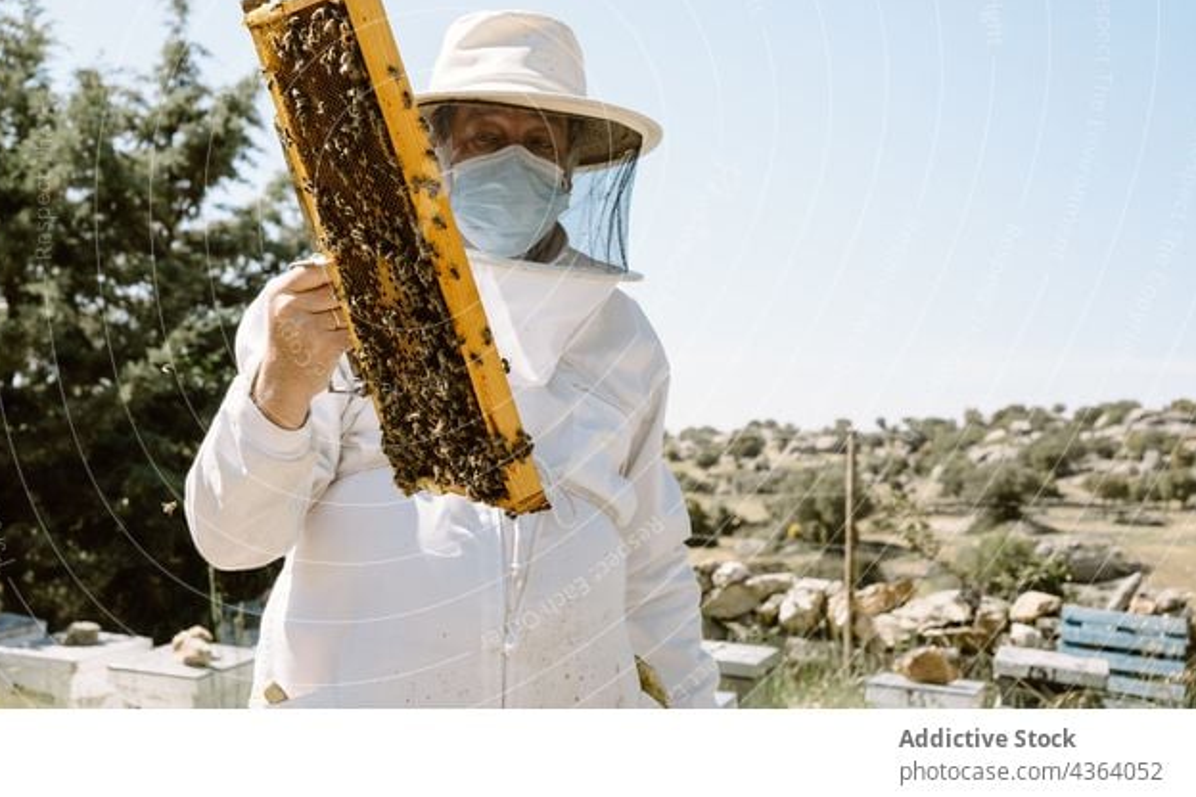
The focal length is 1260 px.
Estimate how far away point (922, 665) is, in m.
4.191
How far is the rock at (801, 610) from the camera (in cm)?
537.5
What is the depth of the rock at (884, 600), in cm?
521.5
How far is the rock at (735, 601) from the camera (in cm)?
570.3
